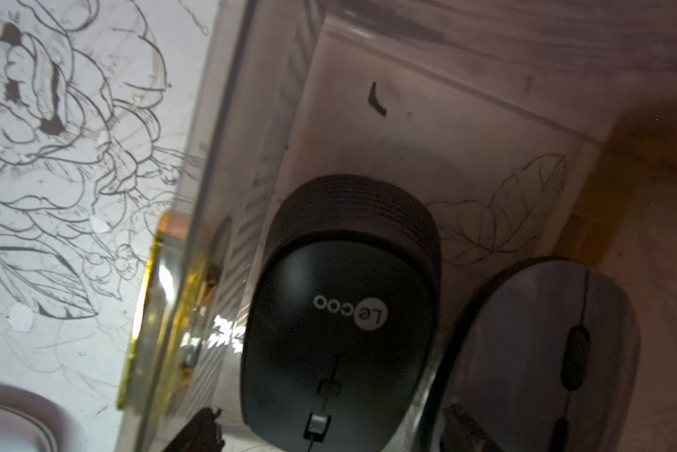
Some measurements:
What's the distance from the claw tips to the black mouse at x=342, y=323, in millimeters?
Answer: 28 millimeters
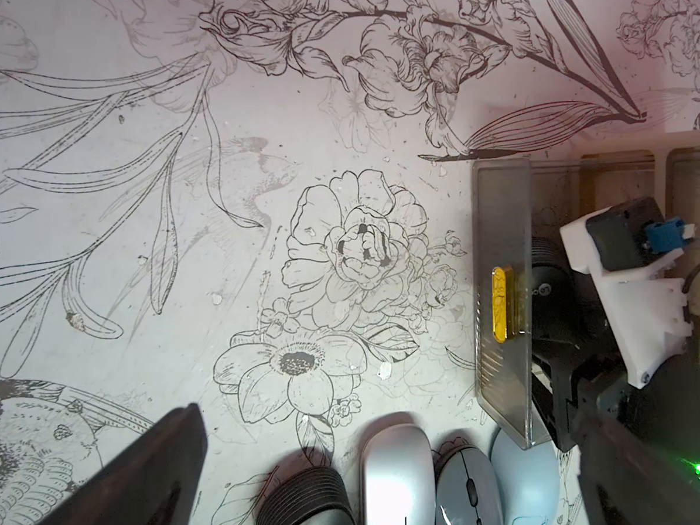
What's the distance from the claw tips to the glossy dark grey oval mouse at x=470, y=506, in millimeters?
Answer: 266 millimeters
